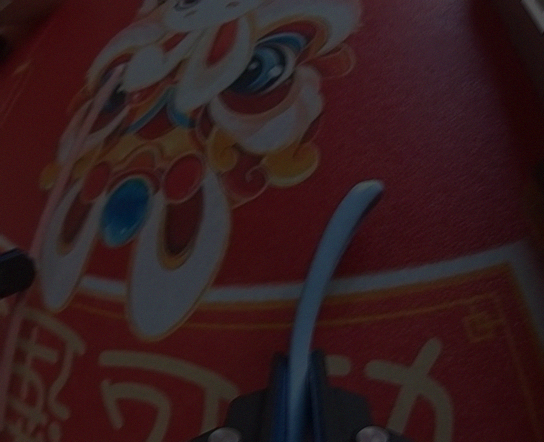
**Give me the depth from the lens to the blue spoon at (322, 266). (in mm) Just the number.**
124

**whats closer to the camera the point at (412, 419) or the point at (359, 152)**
point at (412, 419)

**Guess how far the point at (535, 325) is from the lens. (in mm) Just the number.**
108

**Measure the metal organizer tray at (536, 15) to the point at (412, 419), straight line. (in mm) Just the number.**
174

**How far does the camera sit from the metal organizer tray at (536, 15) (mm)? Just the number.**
117

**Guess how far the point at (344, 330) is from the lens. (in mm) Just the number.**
131

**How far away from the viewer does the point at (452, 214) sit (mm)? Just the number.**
136

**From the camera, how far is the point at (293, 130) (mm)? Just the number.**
176

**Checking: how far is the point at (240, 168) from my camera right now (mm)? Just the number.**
176

